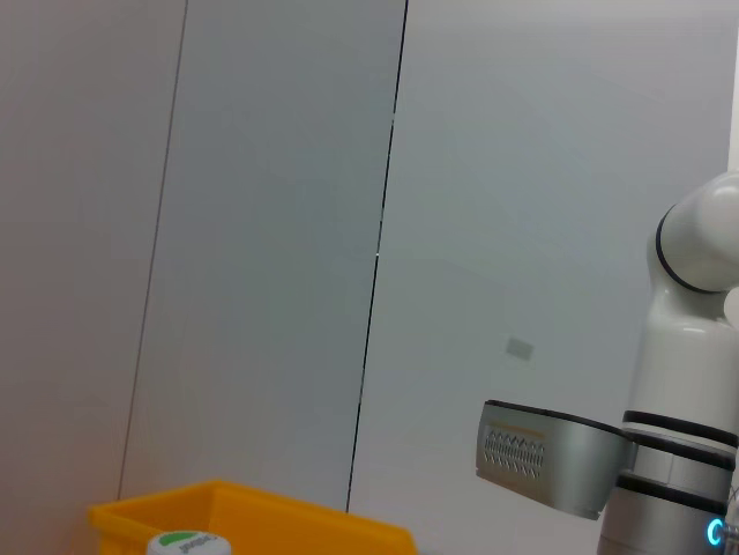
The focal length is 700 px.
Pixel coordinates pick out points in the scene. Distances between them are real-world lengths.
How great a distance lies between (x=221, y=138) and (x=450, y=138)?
1.211ft

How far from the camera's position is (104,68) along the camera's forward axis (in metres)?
0.51

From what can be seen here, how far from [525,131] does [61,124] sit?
56.6 cm

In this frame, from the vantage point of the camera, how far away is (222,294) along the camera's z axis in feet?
2.11

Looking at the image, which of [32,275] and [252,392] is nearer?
[32,275]

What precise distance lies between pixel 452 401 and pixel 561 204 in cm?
27.4

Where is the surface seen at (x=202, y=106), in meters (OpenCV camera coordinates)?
(-0.135, -0.148, 0.601)

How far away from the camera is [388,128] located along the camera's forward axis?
0.93m

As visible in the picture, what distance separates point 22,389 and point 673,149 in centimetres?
70.1

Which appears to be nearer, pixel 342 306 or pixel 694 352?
pixel 694 352

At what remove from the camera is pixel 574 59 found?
0.85 meters

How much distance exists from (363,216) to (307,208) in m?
0.13

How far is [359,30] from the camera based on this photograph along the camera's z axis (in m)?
0.84

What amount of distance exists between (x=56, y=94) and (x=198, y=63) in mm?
150

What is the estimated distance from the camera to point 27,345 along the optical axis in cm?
46.4

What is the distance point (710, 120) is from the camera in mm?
791

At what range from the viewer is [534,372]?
0.84m

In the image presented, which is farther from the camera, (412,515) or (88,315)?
(412,515)

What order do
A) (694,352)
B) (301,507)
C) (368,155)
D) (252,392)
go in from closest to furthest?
(694,352)
(301,507)
(252,392)
(368,155)

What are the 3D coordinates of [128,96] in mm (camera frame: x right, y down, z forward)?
(-174, -137, 528)

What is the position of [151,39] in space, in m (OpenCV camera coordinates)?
(-0.161, -0.185, 0.545)

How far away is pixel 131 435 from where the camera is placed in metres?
0.55

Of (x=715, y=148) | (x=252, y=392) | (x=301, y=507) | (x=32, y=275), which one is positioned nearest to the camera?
(x=32, y=275)
